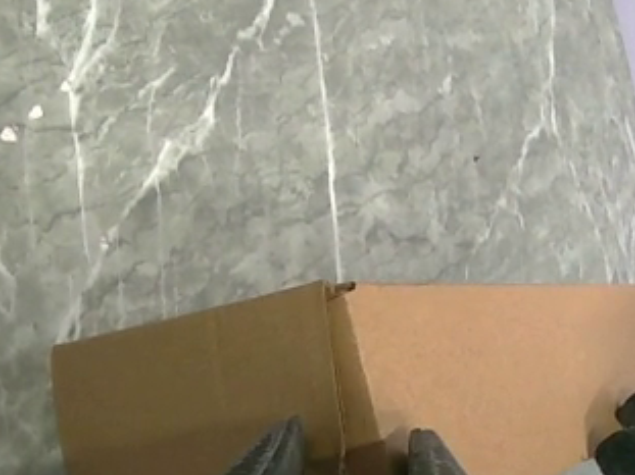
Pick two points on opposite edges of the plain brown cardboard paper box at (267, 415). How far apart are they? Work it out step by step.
True span: about 15.5 cm
Endpoints: (58, 415), (613, 415)
Span in pixels = 613 - 58 = 555 px
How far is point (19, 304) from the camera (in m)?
0.194
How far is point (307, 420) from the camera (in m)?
0.153
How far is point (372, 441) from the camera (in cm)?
14.8
